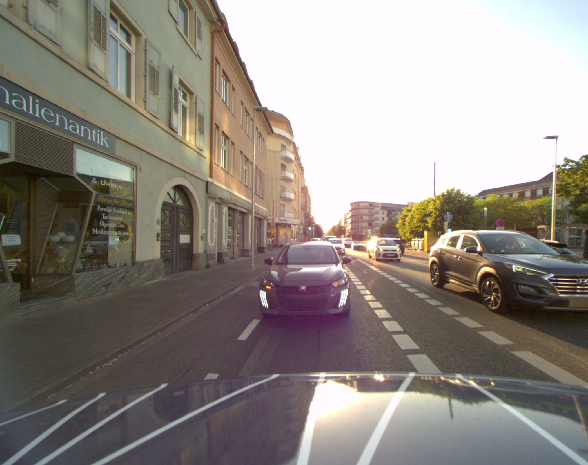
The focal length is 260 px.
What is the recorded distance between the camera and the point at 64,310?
224 inches

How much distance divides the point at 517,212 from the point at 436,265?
80.5 m

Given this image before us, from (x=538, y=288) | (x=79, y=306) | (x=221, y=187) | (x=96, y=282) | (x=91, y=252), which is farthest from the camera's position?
(x=221, y=187)

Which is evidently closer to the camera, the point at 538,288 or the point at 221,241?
the point at 538,288

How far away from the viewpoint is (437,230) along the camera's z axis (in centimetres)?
2918

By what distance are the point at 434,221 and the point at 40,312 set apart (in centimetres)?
3099

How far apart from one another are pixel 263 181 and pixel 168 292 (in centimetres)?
1628

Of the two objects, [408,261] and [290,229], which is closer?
[408,261]

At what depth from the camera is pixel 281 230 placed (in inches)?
1703

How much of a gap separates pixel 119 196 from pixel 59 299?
9.73 ft

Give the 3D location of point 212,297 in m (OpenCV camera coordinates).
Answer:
(-2.02, 1.68, 6.98)

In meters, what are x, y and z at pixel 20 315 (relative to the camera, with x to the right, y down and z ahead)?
(-4.61, 1.43, 5.04)

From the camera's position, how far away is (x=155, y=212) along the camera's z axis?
8.67 m

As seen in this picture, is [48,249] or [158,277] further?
[158,277]

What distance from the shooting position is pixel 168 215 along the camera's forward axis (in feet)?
32.4

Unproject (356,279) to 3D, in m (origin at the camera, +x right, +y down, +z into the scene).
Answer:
(2.52, 1.84, 10.13)

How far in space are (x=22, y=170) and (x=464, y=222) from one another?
103ft

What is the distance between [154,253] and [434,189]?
30900 mm

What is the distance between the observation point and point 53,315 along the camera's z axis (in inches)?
217

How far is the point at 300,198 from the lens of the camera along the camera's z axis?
5709 centimetres

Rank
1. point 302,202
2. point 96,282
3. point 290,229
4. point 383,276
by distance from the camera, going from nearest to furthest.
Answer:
point 96,282, point 383,276, point 290,229, point 302,202

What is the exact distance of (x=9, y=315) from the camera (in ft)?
15.7

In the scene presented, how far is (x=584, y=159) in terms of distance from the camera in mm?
15043
